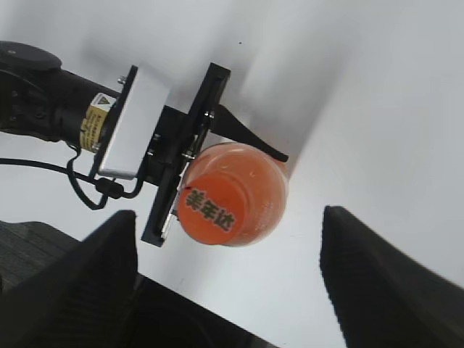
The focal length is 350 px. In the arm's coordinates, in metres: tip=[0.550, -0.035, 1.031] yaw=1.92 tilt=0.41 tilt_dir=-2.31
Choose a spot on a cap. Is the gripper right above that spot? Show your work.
Cap: pixel (210, 207)
Spot straight below the gripper: (239, 221)
Gap right in the picture ≈ -0.011 m
Gap up in the picture ≈ 0.005 m
Picture right, in the arm's axes = (cos(yaw), sin(yaw)) = (cos(1.92), sin(1.92)) = (-0.342, 0.940)
Picture up, in the arm's axes = (-sin(yaw), cos(yaw)) = (-0.940, -0.342)
Move = gap right · picture right + gap up · picture up = -0.011 · (-0.342, 0.940) + 0.005 · (-0.940, -0.342) = (-0.001, -0.012) m
New position = tip + move = (0.550, -0.035) + (-0.001, -0.012) = (0.549, -0.047) m
Distance to move = √((-0.001)² + (-0.012)²) = 0.012 m
Lined up (within 0.02 m)? 0.012 < 0.02, so yes
